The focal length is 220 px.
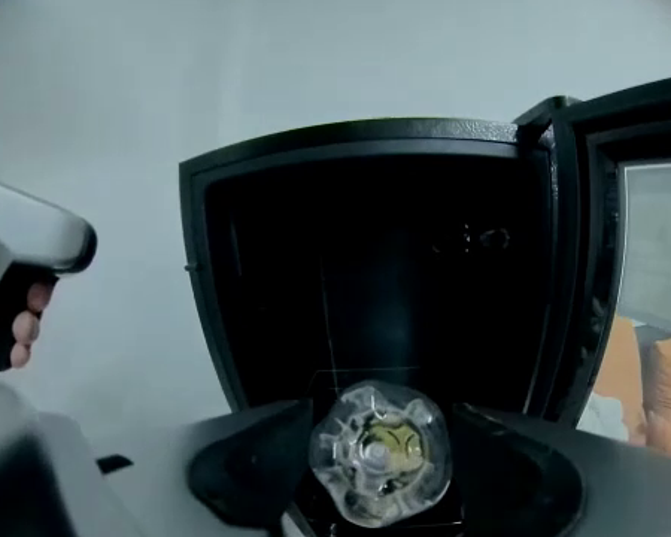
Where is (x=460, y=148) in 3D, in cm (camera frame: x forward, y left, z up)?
(16.0, -9.8, 10.3)

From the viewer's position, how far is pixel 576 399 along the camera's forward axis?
0.101m

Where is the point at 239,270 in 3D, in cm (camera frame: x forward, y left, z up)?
(26.3, 11.2, -0.1)

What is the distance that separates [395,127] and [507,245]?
156 millimetres

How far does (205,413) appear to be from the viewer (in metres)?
0.541

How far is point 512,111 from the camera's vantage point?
0.390 metres

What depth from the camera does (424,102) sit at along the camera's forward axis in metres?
0.448

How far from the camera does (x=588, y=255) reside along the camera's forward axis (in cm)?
10.0

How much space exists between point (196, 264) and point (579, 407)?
1.292ft

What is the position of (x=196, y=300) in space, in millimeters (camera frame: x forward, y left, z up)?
(239, 156, -32)

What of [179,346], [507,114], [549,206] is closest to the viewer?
[549,206]

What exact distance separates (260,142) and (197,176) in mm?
77

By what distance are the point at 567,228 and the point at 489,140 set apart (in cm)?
9.8

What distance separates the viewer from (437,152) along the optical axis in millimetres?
166

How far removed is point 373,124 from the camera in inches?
6.91

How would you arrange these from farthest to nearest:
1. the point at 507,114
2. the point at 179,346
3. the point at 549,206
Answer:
the point at 179,346, the point at 507,114, the point at 549,206

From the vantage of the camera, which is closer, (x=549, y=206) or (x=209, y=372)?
(x=549, y=206)

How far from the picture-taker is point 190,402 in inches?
20.09

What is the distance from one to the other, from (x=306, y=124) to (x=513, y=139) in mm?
501

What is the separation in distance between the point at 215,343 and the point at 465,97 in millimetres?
679

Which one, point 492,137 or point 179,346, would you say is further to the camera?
point 179,346

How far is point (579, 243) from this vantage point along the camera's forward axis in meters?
0.105
